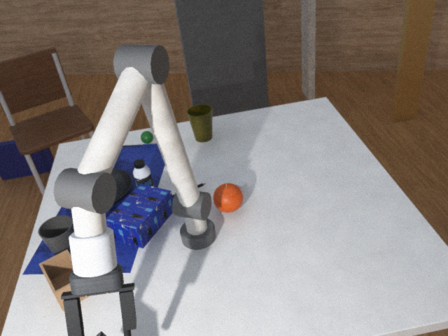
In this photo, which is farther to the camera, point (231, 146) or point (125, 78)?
point (231, 146)

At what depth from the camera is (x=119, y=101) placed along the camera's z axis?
70.6cm

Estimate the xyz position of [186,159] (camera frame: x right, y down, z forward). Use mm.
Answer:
(-78, -18, 903)

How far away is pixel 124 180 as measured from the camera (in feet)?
4.213

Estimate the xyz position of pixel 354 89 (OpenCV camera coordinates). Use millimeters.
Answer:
(1082, -647, 3606)

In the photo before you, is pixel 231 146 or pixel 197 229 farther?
pixel 231 146

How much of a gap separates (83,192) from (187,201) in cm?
34.2

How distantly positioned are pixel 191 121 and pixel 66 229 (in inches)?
20.69

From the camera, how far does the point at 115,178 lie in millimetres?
1305

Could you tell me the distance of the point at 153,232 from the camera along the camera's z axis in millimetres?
1103

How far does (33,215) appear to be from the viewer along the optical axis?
2.714m

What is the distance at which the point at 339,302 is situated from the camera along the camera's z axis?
0.885m

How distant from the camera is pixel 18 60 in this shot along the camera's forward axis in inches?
102.18

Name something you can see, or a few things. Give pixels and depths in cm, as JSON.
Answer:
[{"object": "bottle", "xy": [142, 173], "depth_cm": 120.9}]

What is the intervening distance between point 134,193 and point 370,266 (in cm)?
61.1

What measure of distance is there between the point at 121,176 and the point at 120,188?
1.56 inches

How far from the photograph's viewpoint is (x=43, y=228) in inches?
41.61

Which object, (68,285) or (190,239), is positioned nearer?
(68,285)
